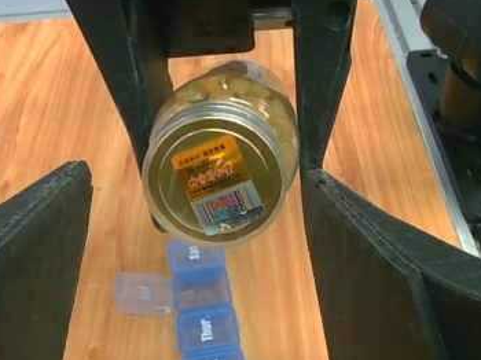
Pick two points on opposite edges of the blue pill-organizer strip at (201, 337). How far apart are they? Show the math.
True size ≈ 3.8 cm
Opposite edges: (177, 340), (237, 333)
Size in the image = √((237 − 177)² + (340 − 333)²) = 60 px
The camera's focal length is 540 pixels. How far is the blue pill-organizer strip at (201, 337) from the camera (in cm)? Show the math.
Distance = focal length × true size ÷ size in the image = 540 × 3.8 ÷ 60 = 34.2 cm
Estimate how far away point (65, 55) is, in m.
0.613
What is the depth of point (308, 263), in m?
0.391
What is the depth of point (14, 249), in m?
0.092
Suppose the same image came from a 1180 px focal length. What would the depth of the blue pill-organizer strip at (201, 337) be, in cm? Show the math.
Distance = focal length × true size ÷ size in the image = 1180 × 3.8 ÷ 60 = 74.7 cm
